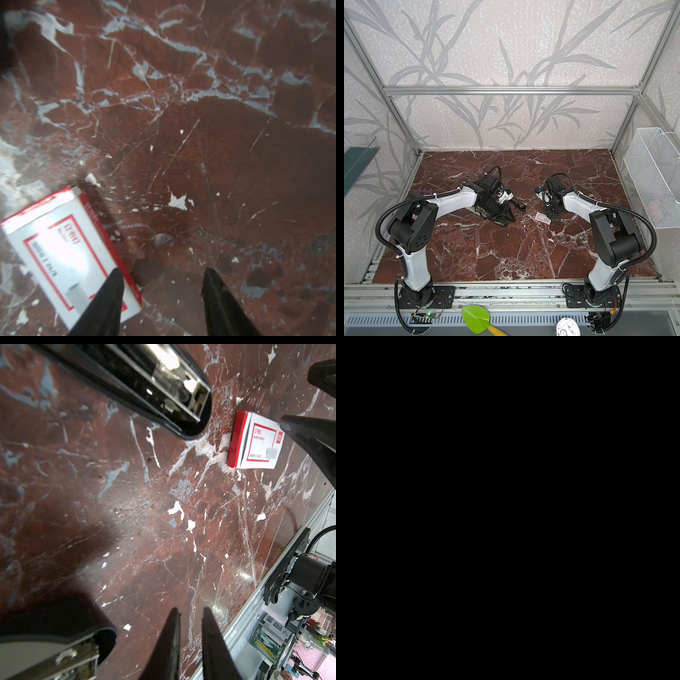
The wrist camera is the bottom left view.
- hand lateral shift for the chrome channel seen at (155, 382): Left 1cm
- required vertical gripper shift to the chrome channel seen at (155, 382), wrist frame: Up 10cm
